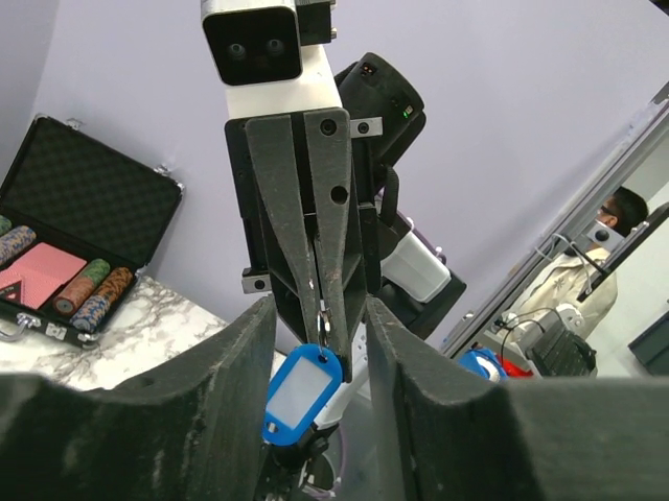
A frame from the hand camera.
1. How far left or right should I steer the arm to line up with the blue tag? In centimetres, please. Tell me briefly.
Roughly 0.5 cm left for the blue tag.
